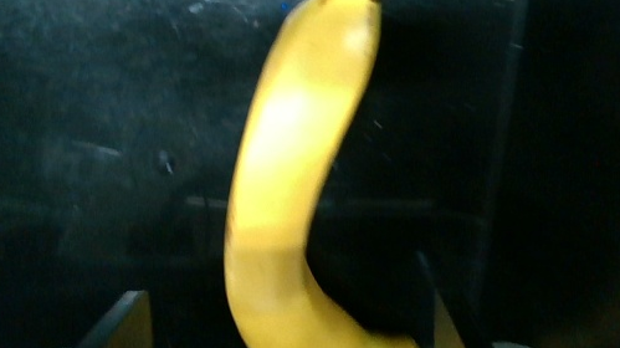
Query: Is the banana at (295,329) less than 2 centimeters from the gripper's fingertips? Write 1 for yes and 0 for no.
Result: 0
